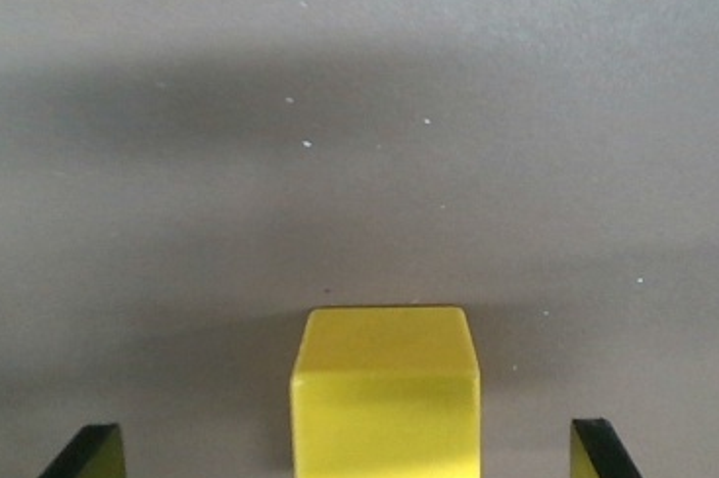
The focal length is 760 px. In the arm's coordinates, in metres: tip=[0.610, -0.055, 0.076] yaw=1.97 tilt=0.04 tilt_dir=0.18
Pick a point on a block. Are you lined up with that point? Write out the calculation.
Block: at (386, 377)
Going straight down, the gripper lands at: (359, 353)
Offset right in the image ≈ 0.008 m
Offset up in the image ≈ -0.004 m
Image right, in the arm's axes = (cos(yaw), sin(yaw)) = (cos(1.97), sin(1.97)) = (-0.389, 0.921)
Image up, in the arm's axes = (-sin(yaw), cos(yaw)) = (-0.921, -0.389)
Move = offset right · image right + offset up · image up = 0.008 · (-0.389, 0.921) + (-0.004) · (-0.921, -0.389) = (0.001, 0.009) m
Target = tip + move = (0.610, -0.055) + (0.001, 0.009) = (0.611, -0.046) m
Length of the move = √(0.001² + 0.009²) = 0.009 m
Lined up (within 0.02 m)? 0.009 < 0.02, so yes
